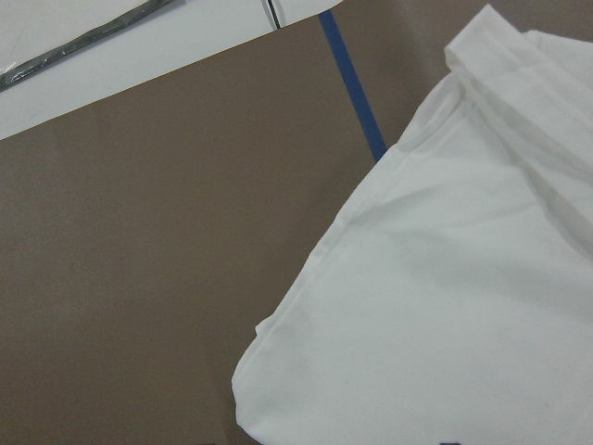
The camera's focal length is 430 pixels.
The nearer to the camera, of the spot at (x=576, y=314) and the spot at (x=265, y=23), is the spot at (x=576, y=314).
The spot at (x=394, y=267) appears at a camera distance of 268 mm.
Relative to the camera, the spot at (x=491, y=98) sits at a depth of 260 mm.
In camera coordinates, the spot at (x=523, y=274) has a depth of 257 mm.
